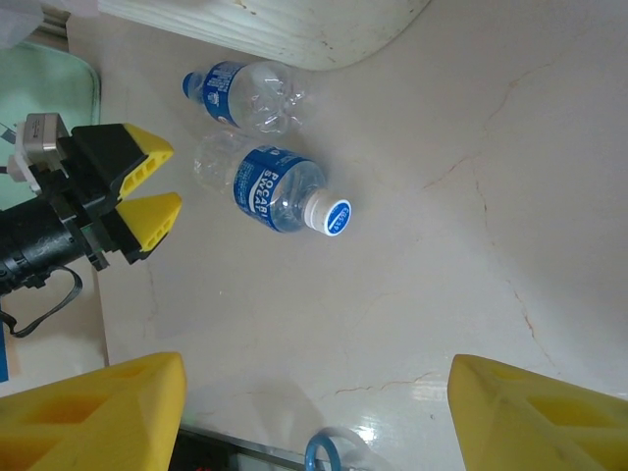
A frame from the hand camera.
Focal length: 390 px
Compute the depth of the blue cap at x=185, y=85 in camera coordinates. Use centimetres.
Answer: 38.8 cm
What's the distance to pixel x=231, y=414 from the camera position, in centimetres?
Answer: 43.8 cm
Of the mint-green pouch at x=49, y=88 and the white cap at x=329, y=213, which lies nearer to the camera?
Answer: the white cap
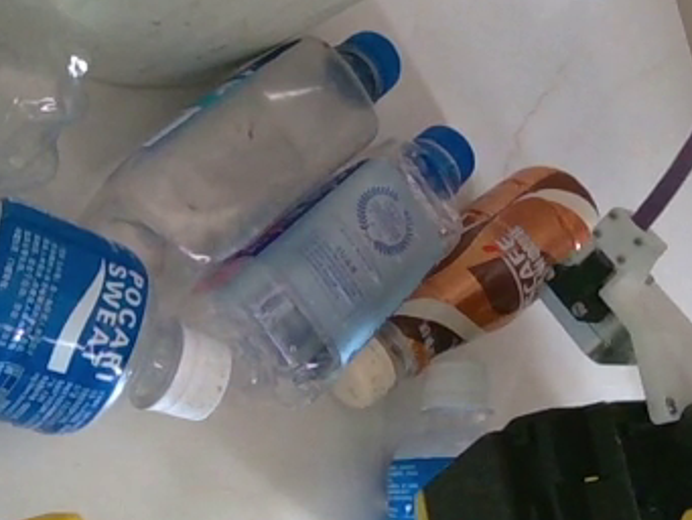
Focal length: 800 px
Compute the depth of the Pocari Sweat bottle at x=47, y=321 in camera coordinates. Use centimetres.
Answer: 22.2 cm
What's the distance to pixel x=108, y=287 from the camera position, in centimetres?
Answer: 23.6 cm
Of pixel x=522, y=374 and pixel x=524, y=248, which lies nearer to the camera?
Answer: pixel x=524, y=248
